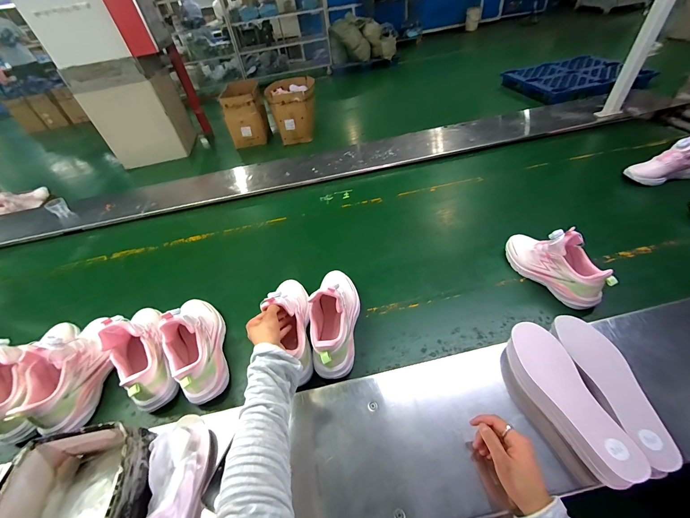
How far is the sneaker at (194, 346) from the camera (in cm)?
64.9
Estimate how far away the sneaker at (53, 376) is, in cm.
63.9
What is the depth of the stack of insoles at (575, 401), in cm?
48.8
